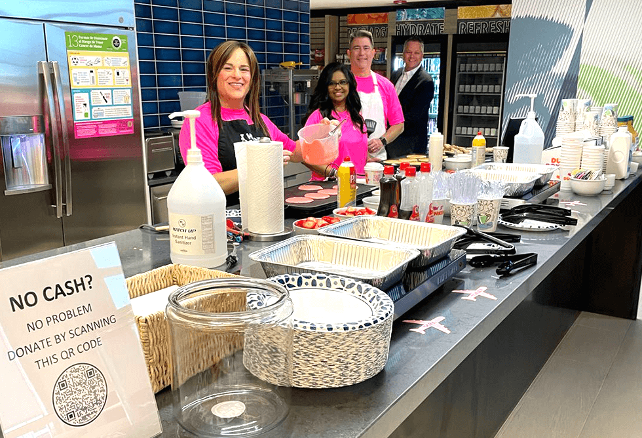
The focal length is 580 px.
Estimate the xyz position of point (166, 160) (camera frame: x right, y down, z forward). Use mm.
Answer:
(-1136, -427, 4297)

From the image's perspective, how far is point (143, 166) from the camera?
159 inches

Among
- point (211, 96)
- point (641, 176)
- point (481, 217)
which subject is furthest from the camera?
point (641, 176)

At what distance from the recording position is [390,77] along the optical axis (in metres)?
9.35

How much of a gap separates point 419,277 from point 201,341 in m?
0.66

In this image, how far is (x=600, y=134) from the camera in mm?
3730

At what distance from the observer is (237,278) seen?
1084 millimetres

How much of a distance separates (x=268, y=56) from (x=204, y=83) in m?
0.95

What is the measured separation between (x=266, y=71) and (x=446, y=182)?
161 inches

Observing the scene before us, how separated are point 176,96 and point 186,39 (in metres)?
0.51

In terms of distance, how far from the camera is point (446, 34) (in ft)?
29.2

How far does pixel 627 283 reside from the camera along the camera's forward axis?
3740mm

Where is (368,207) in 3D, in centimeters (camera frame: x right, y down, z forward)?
(18, -4, 220)

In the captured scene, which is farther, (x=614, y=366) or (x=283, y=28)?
(x=283, y=28)

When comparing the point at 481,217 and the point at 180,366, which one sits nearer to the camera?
the point at 180,366

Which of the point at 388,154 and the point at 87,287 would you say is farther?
the point at 388,154

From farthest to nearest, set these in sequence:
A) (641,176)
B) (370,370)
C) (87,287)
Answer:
(641,176)
(370,370)
(87,287)

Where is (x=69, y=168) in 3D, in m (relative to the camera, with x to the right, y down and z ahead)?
(-1.51, -0.31, 3.51)

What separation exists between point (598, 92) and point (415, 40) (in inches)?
81.2

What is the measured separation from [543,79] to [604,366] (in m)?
3.34

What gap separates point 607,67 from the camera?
529 cm

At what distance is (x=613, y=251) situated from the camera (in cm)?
381

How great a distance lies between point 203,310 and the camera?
103cm
